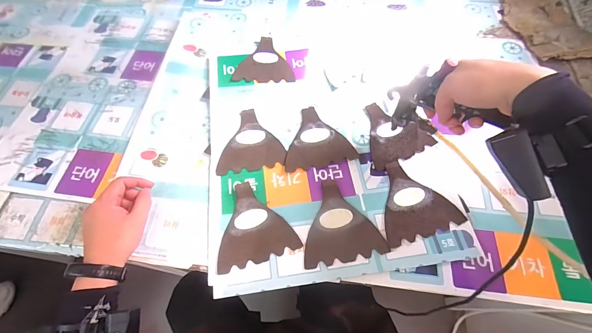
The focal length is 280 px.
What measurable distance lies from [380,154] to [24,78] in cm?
72.5

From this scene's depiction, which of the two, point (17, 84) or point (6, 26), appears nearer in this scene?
point (17, 84)

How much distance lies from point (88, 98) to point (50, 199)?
8.09 inches

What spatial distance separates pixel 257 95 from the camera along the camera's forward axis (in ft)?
1.713

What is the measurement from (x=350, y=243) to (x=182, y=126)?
359 millimetres

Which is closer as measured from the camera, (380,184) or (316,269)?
(316,269)

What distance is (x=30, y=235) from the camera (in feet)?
1.454

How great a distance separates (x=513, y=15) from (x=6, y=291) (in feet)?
6.385

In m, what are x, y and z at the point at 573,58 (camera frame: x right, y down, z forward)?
(0.528, -0.206, 0.527)

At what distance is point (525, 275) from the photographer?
1.260 ft

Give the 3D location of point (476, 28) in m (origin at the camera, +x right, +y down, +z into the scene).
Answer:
(0.388, -0.298, 0.597)

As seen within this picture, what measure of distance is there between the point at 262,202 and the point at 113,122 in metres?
0.330

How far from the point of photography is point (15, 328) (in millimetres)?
1216

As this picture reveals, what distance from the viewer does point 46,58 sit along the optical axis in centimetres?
58.7

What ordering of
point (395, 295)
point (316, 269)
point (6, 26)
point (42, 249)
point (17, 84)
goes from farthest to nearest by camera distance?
point (395, 295) → point (6, 26) → point (17, 84) → point (42, 249) → point (316, 269)

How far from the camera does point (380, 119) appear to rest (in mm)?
494

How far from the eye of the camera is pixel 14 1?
0.664 meters

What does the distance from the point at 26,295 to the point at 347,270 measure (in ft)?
5.114

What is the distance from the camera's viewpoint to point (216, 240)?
41.3 centimetres

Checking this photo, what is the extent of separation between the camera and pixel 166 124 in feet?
1.674

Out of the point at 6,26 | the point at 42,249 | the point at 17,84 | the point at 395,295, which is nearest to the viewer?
the point at 42,249

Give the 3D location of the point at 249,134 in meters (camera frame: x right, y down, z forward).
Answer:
(-0.081, -0.056, 0.485)

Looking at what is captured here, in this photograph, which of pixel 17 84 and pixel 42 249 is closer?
pixel 42 249
